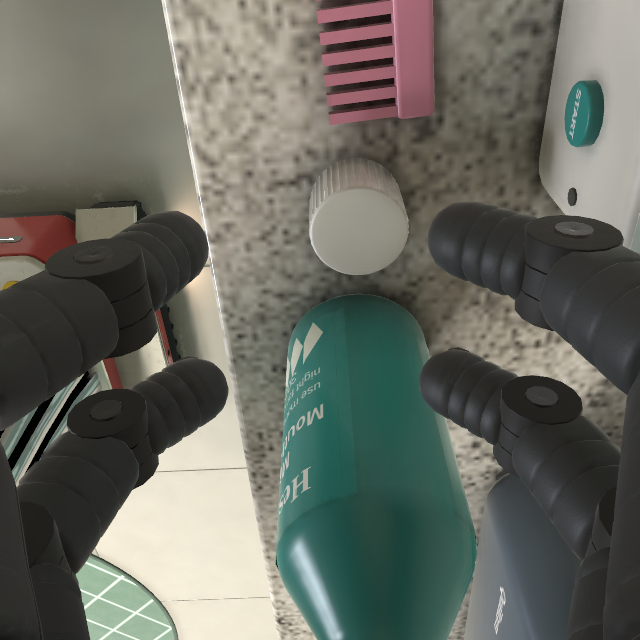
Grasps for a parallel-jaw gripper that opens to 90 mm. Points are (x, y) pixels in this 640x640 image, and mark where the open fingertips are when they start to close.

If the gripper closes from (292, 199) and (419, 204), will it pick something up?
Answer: Yes

